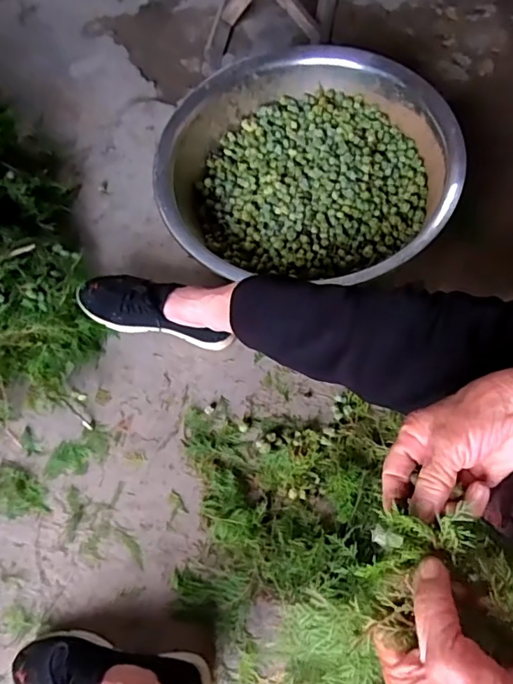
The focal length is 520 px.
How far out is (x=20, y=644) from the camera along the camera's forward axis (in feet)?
2.25

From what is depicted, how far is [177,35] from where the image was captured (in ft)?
3.65

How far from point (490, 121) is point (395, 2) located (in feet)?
1.25

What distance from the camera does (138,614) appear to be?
0.68 m

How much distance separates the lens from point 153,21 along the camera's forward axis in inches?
44.84

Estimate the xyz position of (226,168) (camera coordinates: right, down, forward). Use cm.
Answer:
(-4.6, -29.1, 88.5)

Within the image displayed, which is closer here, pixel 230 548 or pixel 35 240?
pixel 230 548

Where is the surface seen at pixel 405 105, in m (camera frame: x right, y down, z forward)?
(0.245, -0.383, 0.821)

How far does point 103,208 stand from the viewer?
3.155ft

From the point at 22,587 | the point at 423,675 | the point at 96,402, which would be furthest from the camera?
the point at 96,402

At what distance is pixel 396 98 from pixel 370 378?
0.54 meters

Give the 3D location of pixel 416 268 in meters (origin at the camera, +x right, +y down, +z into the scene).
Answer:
(0.268, -0.121, 0.828)

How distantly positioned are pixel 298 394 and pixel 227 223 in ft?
0.96

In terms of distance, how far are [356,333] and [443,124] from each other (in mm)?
444

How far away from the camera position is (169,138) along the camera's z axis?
79.0cm

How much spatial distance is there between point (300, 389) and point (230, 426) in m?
0.12

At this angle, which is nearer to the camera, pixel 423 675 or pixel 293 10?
pixel 423 675

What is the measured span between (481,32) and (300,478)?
0.94 m

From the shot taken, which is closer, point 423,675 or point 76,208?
point 423,675

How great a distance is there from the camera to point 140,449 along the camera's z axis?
2.526 ft

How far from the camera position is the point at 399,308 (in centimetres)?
49.7

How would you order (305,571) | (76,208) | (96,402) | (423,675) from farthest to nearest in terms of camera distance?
(76,208) > (96,402) > (305,571) > (423,675)

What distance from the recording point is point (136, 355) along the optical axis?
0.84 m
